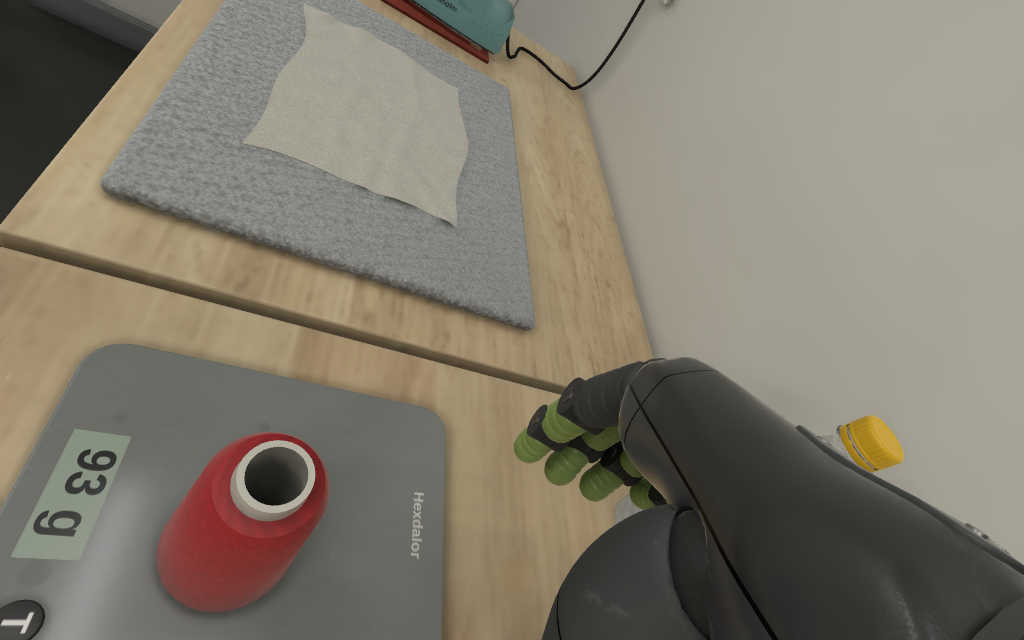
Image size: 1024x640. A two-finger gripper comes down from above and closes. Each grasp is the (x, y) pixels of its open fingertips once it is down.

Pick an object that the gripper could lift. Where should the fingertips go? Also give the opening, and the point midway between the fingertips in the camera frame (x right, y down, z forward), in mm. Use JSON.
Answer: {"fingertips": [[168, 470], [329, 548]], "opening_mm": 70, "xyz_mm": [-104, 77, 200]}

